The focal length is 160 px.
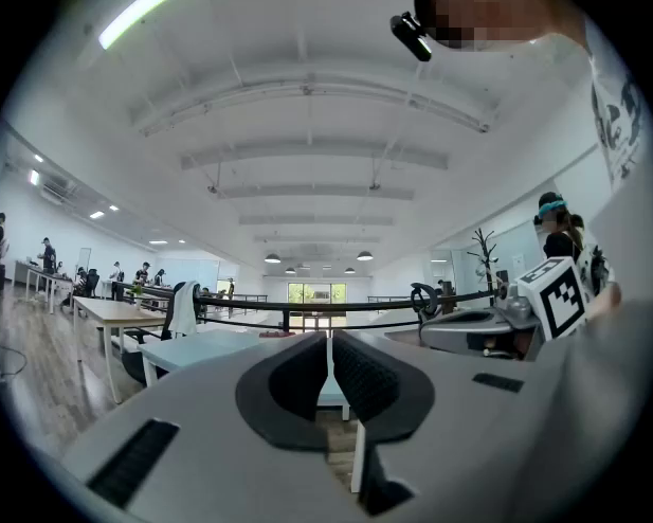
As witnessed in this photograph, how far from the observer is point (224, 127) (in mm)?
1885

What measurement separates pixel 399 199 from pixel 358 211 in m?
1.35

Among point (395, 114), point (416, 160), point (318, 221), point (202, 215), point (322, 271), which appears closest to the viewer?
point (395, 114)

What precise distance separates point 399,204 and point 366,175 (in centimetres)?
171.2

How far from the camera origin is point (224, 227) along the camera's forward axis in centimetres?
439.0

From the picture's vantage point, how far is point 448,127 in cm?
178.9

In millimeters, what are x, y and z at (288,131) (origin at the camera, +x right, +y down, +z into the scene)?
(-660, -2199, 2201)

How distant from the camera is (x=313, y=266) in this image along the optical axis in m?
6.95

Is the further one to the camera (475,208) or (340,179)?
(340,179)

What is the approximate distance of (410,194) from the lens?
397.8 cm

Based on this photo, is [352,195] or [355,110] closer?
[355,110]

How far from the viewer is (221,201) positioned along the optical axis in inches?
155.11

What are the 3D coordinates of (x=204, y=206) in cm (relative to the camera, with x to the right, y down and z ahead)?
(-320.2, -140.6, 346.3)

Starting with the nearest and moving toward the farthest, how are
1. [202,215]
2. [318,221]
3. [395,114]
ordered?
[395,114] → [202,215] → [318,221]

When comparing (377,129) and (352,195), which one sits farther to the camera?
(352,195)

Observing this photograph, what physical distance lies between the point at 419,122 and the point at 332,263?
589.0 cm

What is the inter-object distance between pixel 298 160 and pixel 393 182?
7.782 ft

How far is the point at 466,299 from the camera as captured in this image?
58.73 inches

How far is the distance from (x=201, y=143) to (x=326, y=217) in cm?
404.7

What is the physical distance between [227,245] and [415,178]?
5691 mm

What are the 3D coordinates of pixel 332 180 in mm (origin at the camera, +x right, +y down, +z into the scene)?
(151, -1991, 3631)

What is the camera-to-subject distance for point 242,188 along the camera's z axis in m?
3.70

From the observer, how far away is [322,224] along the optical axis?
5.56 metres
